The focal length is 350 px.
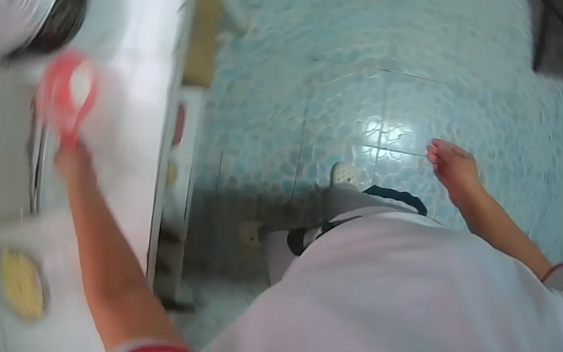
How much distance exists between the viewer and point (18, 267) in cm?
61.0

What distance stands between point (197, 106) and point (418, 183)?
87.7cm

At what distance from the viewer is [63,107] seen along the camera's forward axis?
56.7 cm

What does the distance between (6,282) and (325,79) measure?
1252 mm

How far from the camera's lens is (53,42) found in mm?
496

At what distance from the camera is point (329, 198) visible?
51.19 inches

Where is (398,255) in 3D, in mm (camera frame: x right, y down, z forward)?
(99, 66, 272)

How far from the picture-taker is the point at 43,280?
0.63 meters

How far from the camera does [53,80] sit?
54.0cm

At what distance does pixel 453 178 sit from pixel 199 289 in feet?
3.91

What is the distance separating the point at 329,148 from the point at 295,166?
15.0 centimetres

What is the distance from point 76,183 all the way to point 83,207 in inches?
1.87

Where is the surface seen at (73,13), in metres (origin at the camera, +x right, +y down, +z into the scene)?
(-0.378, -0.302, 0.502)

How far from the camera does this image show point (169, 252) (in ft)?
3.02

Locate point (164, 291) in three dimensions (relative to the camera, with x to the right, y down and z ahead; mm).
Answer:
(-340, 358, 962)

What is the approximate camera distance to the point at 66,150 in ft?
1.57

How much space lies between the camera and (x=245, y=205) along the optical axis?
4.457 feet
